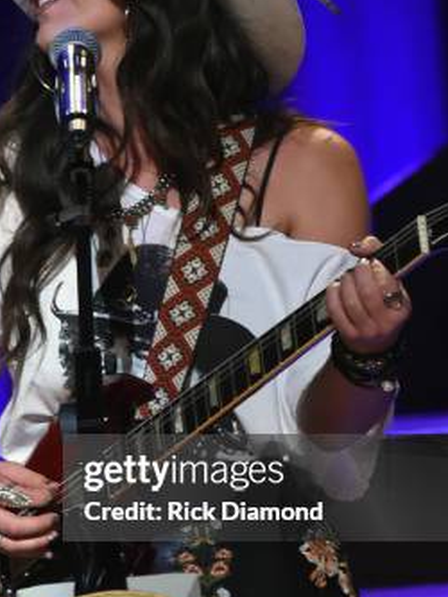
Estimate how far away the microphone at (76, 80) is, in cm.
1405.0
